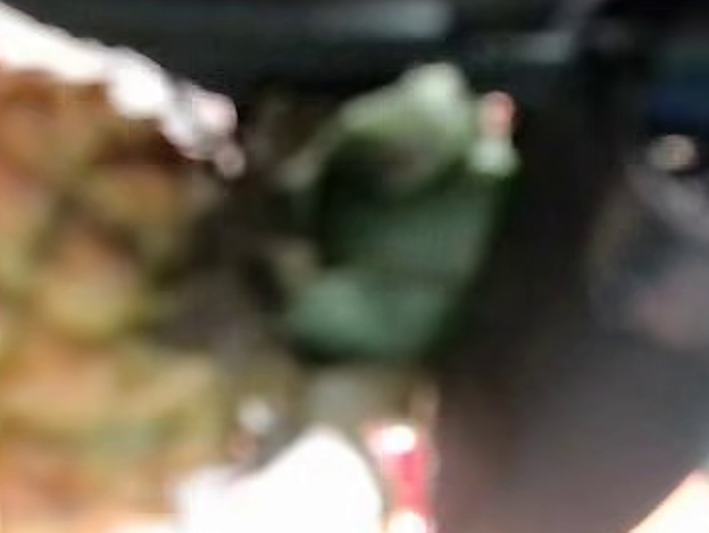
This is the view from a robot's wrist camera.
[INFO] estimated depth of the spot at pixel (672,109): 54 millimeters.
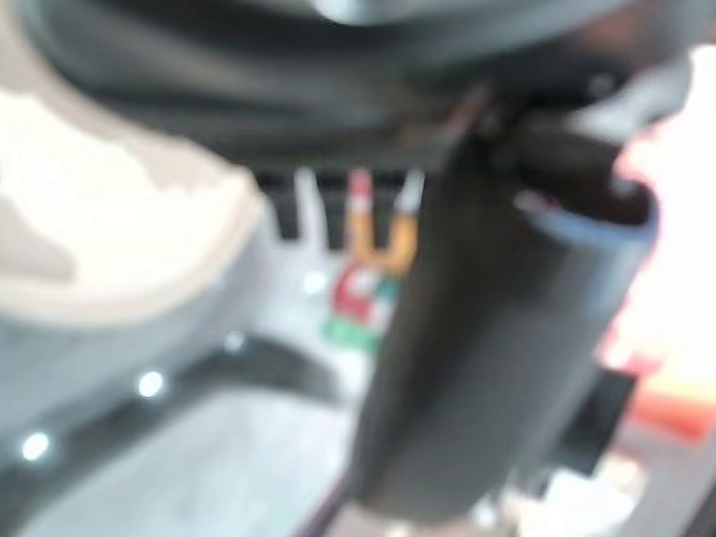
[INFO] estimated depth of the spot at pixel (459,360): 62 millimeters.
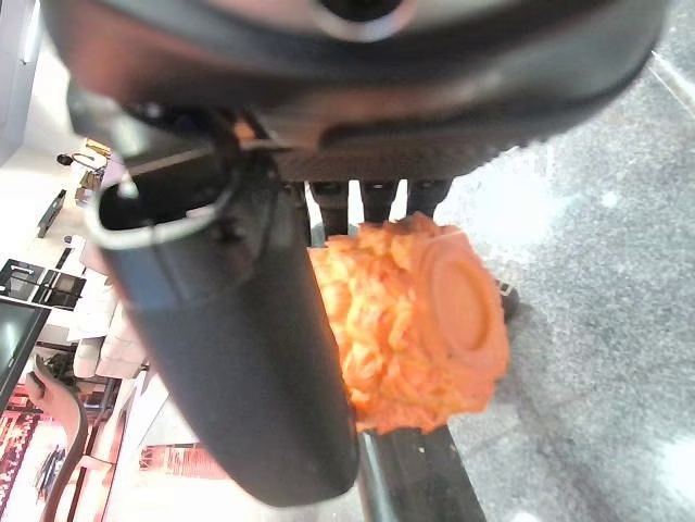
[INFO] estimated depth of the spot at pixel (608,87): 52 millimeters.
